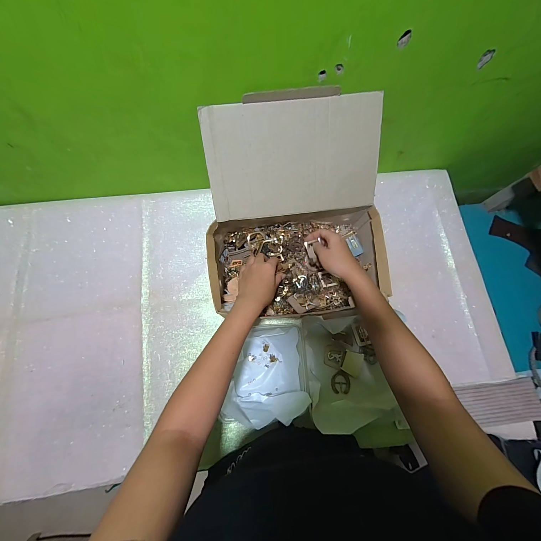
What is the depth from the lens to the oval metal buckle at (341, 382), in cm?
51.0
